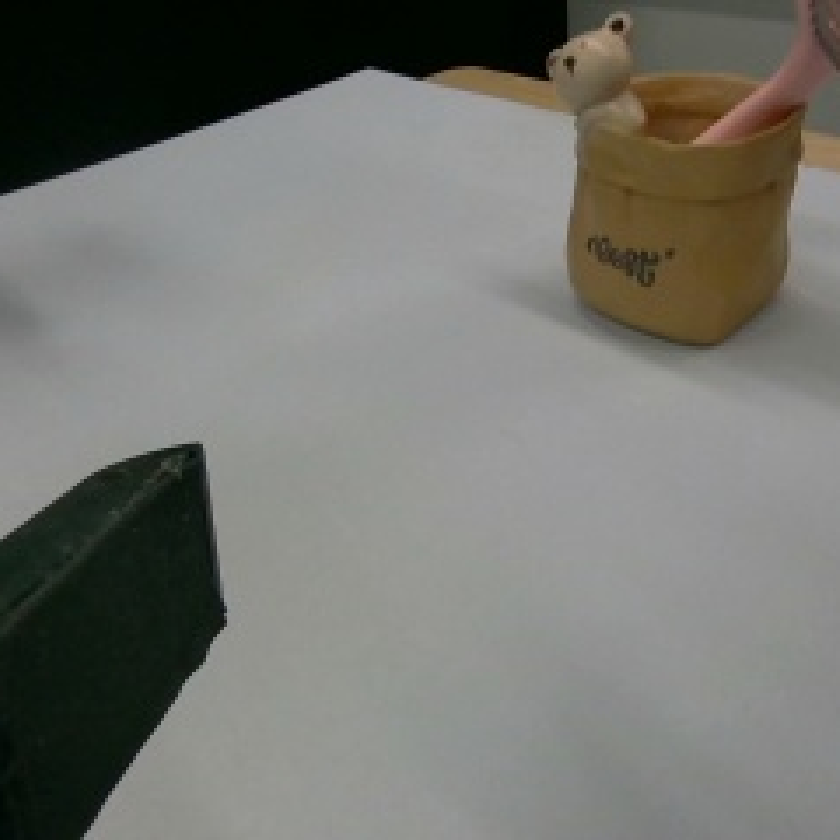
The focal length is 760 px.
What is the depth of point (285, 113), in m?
0.572
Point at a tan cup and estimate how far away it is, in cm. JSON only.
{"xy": [677, 232], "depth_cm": 25.5}
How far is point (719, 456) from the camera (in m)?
0.238
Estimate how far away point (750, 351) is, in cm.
27.9
